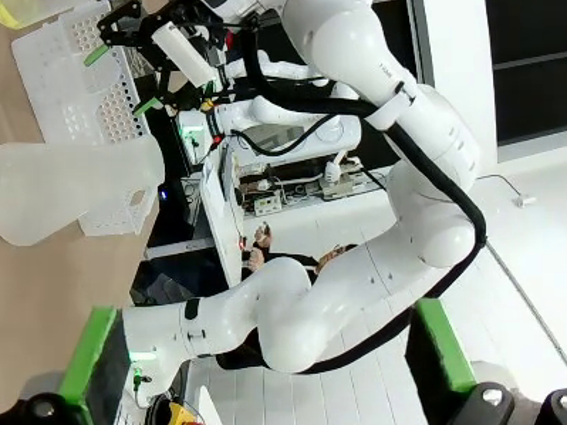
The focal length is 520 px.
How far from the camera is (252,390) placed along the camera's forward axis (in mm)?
3380

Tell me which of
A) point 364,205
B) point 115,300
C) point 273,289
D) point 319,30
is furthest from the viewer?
point 364,205

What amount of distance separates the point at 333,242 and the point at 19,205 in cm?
418.6

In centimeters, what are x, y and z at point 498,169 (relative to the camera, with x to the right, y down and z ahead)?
(223.1, -41.4, 502.1)

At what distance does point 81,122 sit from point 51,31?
0.364 feet

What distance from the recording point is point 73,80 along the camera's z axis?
52.7cm

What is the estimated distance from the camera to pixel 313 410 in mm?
3130

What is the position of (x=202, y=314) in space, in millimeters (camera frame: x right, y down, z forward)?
(-147, 189, 924)

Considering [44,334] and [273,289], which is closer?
[44,334]

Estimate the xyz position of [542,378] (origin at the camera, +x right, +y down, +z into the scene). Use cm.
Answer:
(161.3, 106.2, 283.5)

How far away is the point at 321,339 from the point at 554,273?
3398mm

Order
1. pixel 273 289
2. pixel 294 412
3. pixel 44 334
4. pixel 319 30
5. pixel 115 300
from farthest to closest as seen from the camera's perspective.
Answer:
pixel 294 412 → pixel 273 289 → pixel 115 300 → pixel 319 30 → pixel 44 334

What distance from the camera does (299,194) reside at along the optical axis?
5072 mm

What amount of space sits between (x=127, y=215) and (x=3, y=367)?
0.264 meters

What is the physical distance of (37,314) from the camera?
47.9cm

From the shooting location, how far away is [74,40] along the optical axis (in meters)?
0.525

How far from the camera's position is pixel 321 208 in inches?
199.10

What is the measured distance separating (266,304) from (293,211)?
420.4 centimetres

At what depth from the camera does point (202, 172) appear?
2036 millimetres

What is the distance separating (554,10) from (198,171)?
4271 mm

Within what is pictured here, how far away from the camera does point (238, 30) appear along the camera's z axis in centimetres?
57.4

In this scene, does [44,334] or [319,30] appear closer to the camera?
[44,334]

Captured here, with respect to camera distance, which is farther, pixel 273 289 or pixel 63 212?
pixel 273 289
